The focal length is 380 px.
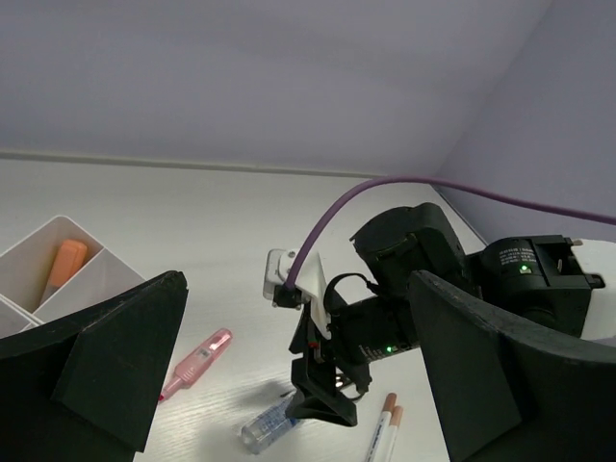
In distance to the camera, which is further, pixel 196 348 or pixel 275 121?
pixel 275 121

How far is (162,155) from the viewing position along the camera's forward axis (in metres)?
0.714

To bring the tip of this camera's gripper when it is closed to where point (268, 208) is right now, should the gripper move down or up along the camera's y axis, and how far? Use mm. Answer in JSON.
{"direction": "up", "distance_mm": 69}

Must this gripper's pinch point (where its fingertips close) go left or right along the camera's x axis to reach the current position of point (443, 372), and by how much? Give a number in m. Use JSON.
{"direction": "right", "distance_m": 0.046}

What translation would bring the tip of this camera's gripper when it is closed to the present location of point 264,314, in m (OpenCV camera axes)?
(-0.059, 0.092, 0.376)

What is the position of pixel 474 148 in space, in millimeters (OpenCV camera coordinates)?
(425, -229, 975)

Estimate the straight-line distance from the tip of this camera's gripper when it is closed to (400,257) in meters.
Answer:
0.144

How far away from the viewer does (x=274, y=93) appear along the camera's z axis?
71.4cm

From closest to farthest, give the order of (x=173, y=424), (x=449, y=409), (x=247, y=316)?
(x=449, y=409) < (x=173, y=424) < (x=247, y=316)

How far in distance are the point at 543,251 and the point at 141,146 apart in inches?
25.87

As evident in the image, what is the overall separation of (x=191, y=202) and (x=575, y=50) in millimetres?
817

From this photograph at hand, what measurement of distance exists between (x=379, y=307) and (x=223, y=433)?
0.743 feet

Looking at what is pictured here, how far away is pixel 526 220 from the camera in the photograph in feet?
2.820

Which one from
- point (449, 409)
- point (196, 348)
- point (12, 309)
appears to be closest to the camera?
point (449, 409)

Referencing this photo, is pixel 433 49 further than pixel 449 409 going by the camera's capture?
Yes

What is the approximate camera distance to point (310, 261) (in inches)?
12.33

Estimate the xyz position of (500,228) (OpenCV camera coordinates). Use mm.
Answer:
(466, -20, 917)

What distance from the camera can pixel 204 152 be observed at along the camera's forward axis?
0.745 metres

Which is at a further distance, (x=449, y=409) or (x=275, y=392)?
(x=275, y=392)

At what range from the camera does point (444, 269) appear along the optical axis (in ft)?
0.898

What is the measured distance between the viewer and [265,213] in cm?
68.6

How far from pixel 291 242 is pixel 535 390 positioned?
59.3 centimetres

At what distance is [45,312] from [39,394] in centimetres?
30.5

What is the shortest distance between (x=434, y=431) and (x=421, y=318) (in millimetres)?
432

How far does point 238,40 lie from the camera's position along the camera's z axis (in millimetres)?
622

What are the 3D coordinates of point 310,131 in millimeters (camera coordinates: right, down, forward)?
(-1, -226, 808)

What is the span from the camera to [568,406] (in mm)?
59
